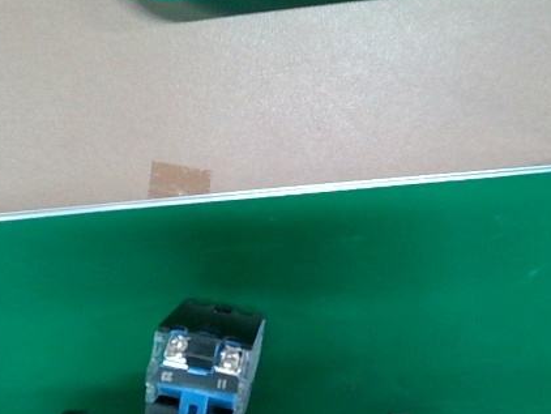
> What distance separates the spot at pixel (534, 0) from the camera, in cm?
I'd say 22.2cm.
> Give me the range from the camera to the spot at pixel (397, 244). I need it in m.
Estimated at 0.168m.
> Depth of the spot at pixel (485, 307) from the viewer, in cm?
Depth: 16.8cm.
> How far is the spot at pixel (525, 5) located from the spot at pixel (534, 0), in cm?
Around 0.4cm, point to point.
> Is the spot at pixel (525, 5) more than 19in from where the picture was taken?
no
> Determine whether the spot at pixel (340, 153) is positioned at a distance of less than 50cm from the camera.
yes
